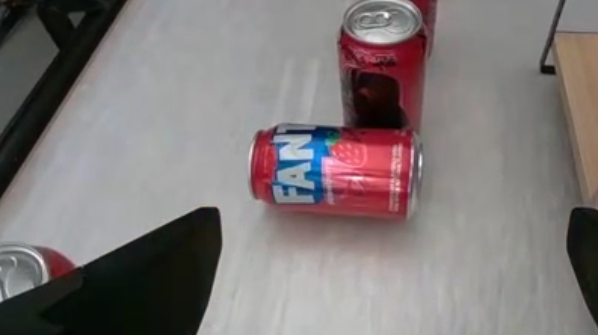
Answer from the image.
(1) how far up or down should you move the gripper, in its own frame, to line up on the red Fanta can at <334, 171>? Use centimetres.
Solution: 7.9 cm down.
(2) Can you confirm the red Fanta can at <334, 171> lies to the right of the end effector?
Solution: Nope.
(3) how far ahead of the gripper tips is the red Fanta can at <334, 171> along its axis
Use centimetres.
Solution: 21.3 cm.
